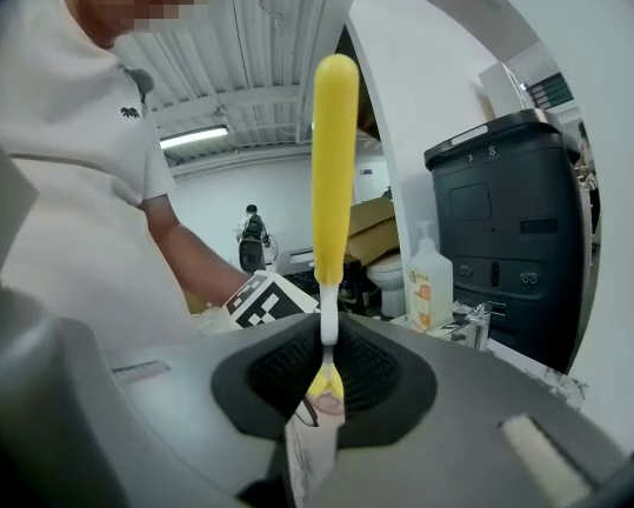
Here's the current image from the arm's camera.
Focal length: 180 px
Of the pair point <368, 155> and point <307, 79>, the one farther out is point <368, 155>.
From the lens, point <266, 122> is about 2.38m away.
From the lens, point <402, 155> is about 0.77m away.
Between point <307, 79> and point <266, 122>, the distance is 1.25m.
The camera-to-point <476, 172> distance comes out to 0.41m.
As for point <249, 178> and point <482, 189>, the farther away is point <249, 178>.
